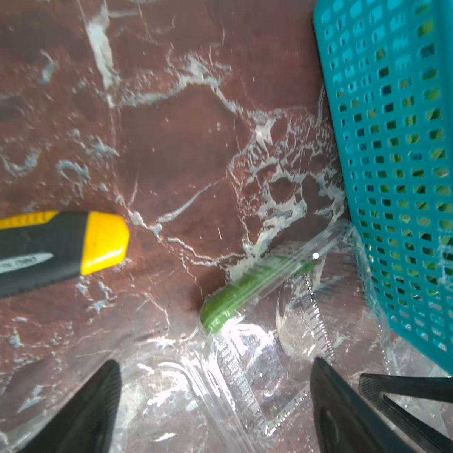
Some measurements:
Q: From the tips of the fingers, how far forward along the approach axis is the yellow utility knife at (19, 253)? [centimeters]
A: About 4.2 centimeters
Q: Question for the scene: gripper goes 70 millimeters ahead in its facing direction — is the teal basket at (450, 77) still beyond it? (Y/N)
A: Y
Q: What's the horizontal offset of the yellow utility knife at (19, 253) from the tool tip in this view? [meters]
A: Left: 0.095 meters
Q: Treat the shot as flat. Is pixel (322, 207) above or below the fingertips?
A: Above
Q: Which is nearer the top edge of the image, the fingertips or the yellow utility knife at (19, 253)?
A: The yellow utility knife at (19, 253)
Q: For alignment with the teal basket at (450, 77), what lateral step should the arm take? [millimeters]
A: Right: 121 millimeters
